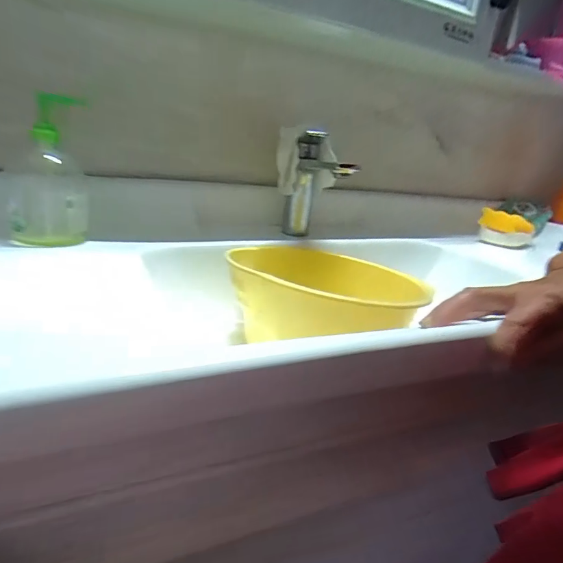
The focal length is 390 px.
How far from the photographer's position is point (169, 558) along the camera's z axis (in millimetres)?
276

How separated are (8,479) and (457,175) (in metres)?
0.948

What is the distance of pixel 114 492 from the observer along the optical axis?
24.1cm

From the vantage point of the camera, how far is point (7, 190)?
50.9 centimetres

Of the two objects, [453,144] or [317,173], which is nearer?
[317,173]

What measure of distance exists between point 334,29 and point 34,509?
2.023 feet

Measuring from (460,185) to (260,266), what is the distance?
617mm

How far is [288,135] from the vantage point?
0.591 meters

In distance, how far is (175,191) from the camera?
60.3 cm

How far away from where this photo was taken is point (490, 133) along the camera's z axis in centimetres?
85.9

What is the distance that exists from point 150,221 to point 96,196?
0.080 meters

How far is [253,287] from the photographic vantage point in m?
0.430

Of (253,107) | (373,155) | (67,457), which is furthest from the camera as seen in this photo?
(373,155)

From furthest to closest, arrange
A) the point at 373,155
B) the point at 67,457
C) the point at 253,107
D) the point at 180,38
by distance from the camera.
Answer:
the point at 373,155 → the point at 253,107 → the point at 180,38 → the point at 67,457

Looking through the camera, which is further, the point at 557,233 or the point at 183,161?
the point at 557,233

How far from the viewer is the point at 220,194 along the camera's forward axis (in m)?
0.633

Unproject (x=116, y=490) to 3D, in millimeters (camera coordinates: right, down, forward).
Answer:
(-101, 128, 242)

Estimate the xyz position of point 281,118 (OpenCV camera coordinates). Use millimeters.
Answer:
(-1, -272, 661)

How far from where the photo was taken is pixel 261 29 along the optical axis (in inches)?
22.20

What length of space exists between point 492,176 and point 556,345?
2.370ft

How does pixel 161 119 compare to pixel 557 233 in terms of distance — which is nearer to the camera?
pixel 161 119

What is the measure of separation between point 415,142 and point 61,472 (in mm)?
828

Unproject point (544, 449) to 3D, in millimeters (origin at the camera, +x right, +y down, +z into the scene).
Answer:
(186, 119, 279)
